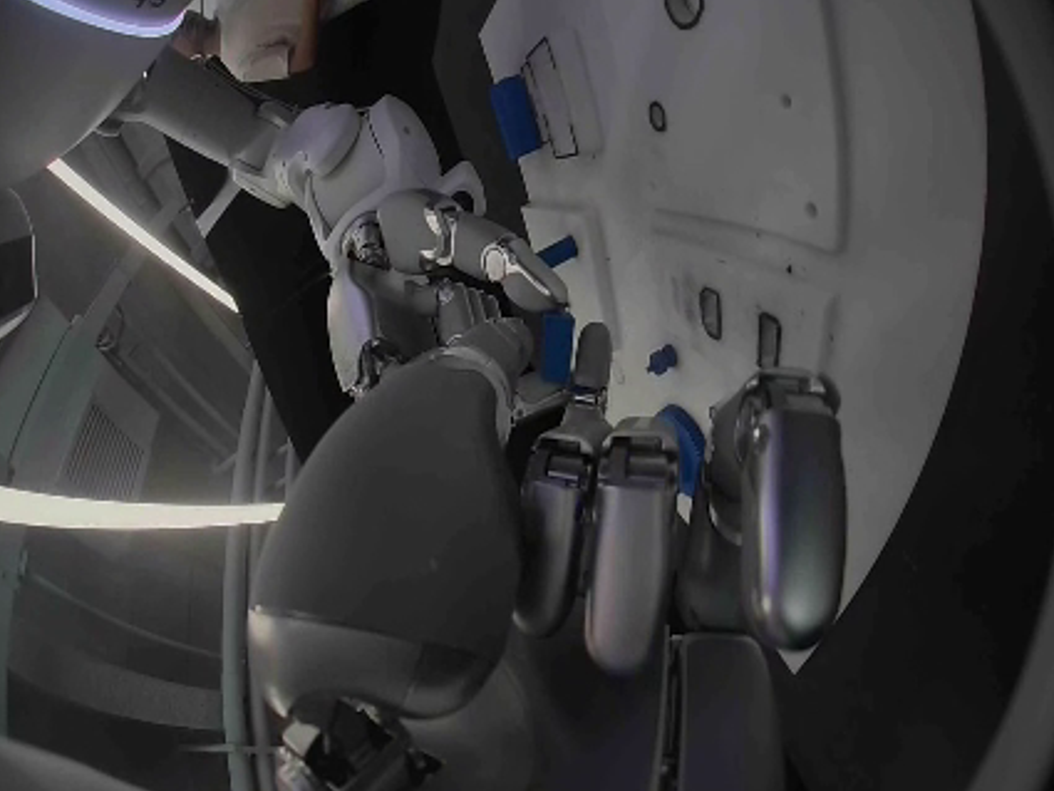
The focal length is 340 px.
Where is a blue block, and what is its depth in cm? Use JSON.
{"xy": [512, 107], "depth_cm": 25.4}
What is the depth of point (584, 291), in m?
0.29
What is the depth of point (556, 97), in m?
0.19
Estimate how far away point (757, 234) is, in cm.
10.6
